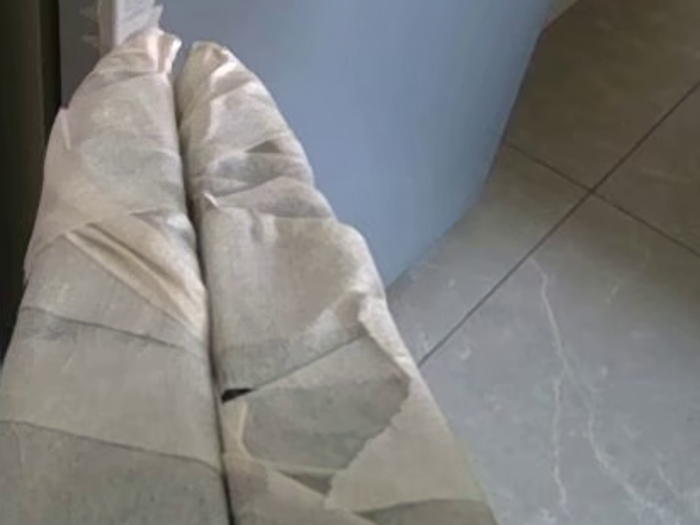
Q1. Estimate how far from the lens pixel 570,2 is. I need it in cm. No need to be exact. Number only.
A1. 154

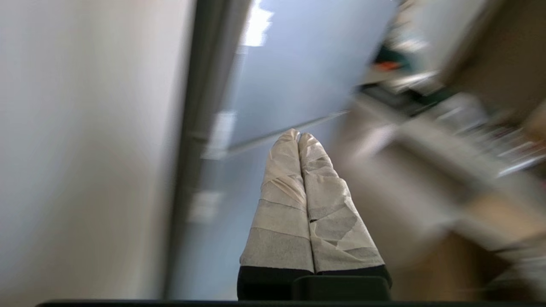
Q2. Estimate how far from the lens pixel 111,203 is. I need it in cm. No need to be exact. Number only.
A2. 53

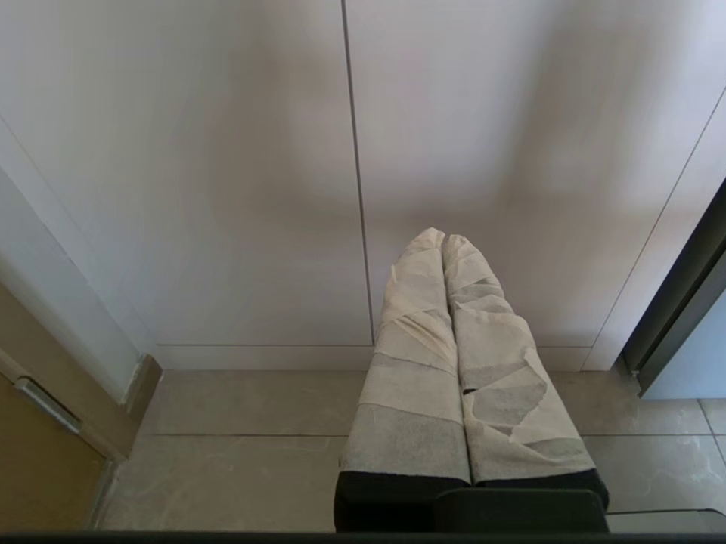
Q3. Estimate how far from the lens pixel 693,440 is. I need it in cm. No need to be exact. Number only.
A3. 97

